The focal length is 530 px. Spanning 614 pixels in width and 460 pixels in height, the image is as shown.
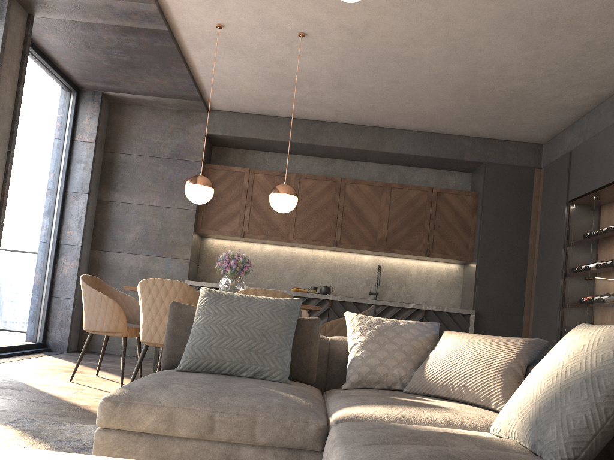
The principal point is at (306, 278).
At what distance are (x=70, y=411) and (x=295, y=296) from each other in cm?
340

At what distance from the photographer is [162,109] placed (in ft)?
21.1

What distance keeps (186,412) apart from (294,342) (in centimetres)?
84

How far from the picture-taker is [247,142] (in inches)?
260

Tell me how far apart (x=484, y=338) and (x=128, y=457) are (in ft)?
5.32

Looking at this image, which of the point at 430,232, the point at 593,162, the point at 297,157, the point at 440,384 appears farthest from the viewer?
the point at 297,157

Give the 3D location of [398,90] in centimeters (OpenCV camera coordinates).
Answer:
(93, -191, 537)

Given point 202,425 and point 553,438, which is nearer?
point 553,438

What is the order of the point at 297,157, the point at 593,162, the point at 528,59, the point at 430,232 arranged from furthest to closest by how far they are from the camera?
the point at 297,157, the point at 430,232, the point at 593,162, the point at 528,59

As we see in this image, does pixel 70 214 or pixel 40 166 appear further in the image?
pixel 70 214

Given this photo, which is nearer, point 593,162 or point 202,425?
point 202,425

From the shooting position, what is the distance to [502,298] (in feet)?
20.5

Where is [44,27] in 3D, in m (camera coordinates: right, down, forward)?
(-2.35, -2.25, 4.74)

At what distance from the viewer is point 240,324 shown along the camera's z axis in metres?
2.50

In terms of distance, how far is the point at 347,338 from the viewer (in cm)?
274

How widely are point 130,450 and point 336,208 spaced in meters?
4.91

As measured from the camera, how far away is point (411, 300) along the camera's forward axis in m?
6.76

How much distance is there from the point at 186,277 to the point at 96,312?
225 cm

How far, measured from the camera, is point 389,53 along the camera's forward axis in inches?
183

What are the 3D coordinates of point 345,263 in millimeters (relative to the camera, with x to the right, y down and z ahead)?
(496, -196, 6791)

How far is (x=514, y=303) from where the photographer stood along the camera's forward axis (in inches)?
246

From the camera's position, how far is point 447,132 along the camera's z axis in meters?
6.38

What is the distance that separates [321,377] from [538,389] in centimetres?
137
